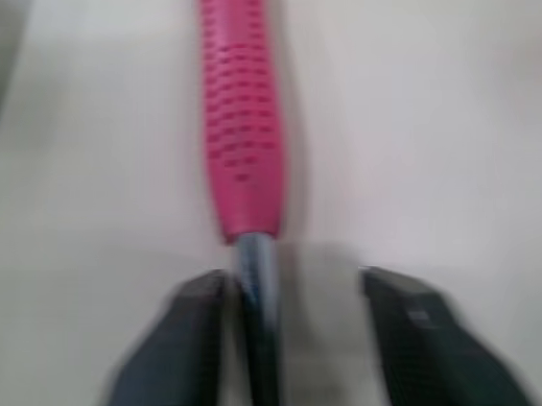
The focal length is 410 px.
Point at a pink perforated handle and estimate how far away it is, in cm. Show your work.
Position in the image: (242, 118)
Edges: (205, 120), (279, 117)
Apparent size = sqrt((279 - 205)^2 + (120 - 117)^2) = 74 px
Real size: about 1.8 cm
Distance = focal length * real size / apparent size = 410 * 1.8 / 74 = 10.0 cm
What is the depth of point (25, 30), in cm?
12.7
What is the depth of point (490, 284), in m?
0.09
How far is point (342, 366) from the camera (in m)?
0.09
